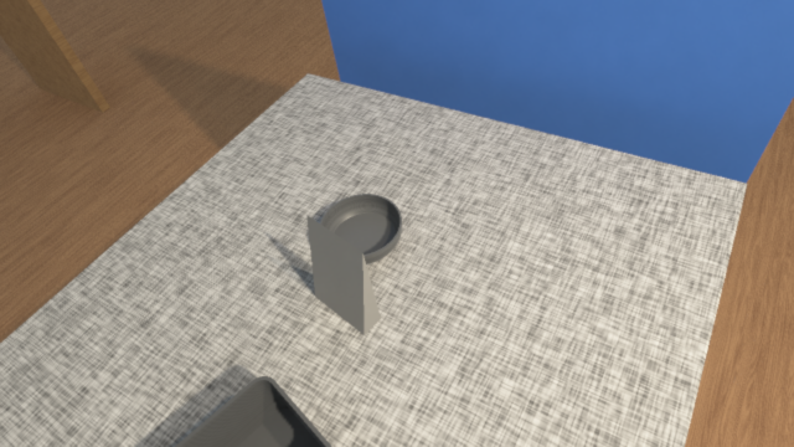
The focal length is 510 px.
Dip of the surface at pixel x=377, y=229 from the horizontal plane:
0 deg
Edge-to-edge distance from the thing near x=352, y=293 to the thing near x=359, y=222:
15 millimetres
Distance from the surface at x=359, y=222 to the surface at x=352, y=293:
113 millimetres
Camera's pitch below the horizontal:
48 deg
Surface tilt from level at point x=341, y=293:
77 deg
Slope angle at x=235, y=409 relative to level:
89 deg
